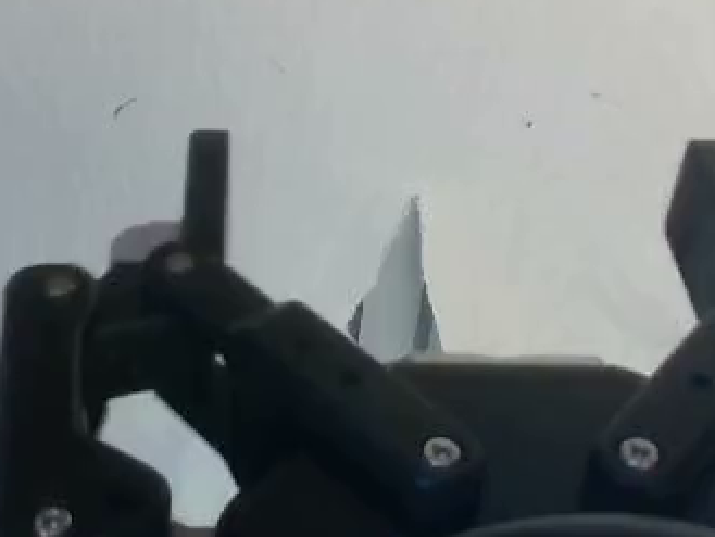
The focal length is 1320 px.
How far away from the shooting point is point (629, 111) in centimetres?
65.2

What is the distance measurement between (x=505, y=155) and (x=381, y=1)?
10.9cm

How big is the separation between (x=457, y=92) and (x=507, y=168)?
0.054 m

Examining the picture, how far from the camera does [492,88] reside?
0.641m

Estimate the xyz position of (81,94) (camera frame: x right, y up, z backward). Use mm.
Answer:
(-134, 84, -640)

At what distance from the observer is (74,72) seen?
63.2 centimetres

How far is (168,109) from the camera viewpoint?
0.647 meters

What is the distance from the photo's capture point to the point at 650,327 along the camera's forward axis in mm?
751

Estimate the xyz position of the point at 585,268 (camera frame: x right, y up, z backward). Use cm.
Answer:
(12.2, 0.0, -72.1)

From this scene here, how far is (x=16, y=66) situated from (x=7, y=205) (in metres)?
0.088

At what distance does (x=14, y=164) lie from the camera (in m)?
0.668

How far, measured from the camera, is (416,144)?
0.663m

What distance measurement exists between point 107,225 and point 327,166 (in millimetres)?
123

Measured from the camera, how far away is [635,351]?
2.504 ft

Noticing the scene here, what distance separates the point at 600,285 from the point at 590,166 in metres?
0.084

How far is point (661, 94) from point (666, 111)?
11mm

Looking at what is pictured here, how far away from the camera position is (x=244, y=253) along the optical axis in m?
0.706

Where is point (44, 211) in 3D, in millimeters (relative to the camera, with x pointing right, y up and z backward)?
(-164, 30, -689)
